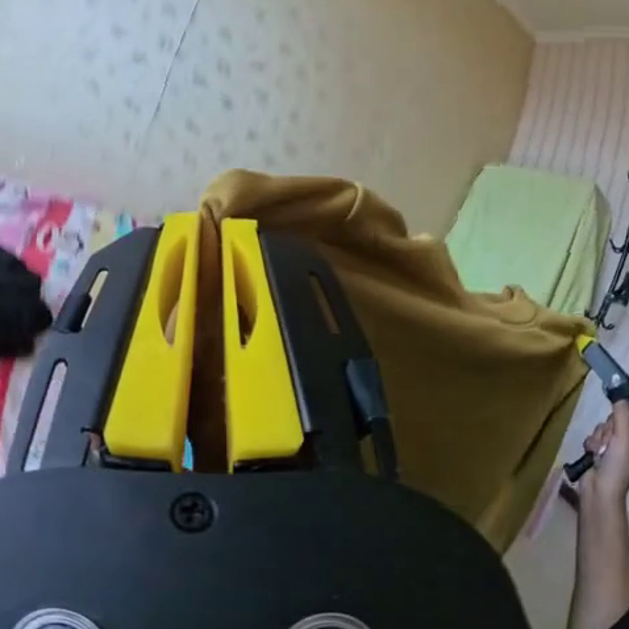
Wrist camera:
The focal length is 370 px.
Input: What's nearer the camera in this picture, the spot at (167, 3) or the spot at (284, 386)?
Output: The spot at (284, 386)
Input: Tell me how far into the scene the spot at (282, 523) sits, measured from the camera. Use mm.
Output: About 55 millimeters
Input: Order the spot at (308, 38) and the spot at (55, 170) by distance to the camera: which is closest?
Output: The spot at (55, 170)
